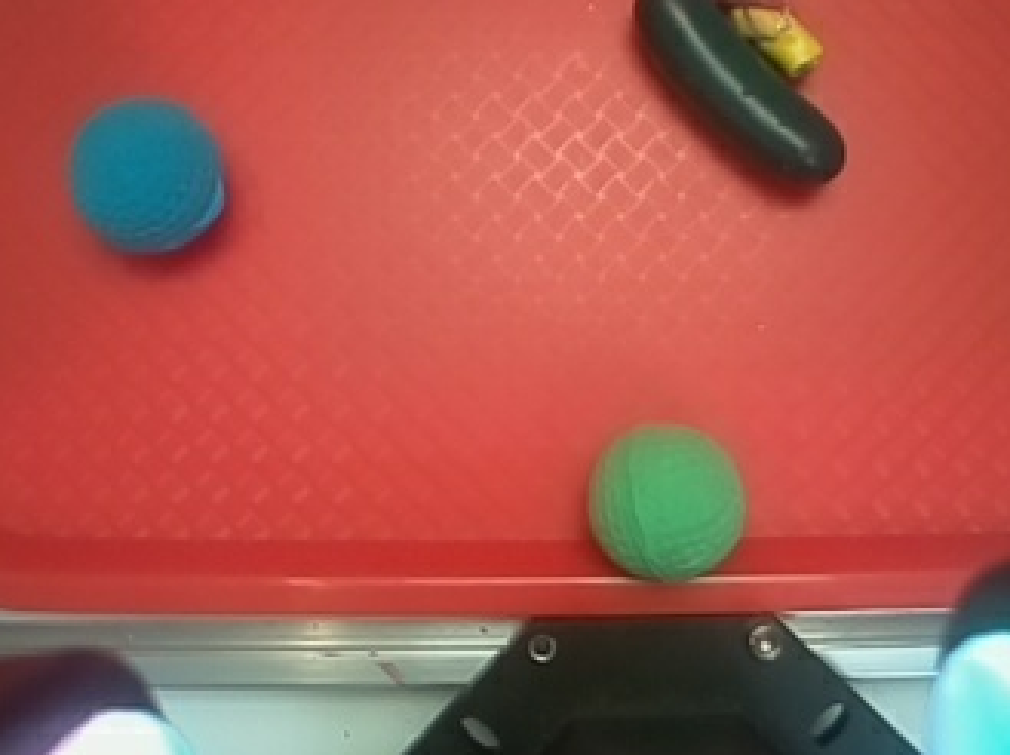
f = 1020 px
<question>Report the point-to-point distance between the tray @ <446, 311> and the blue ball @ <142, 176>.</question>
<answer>8.5 cm</answer>
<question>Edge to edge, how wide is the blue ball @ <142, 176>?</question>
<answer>3.8 cm</answer>
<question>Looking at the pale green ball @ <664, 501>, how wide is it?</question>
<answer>3.9 cm</answer>
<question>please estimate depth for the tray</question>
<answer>28.0 cm</answer>
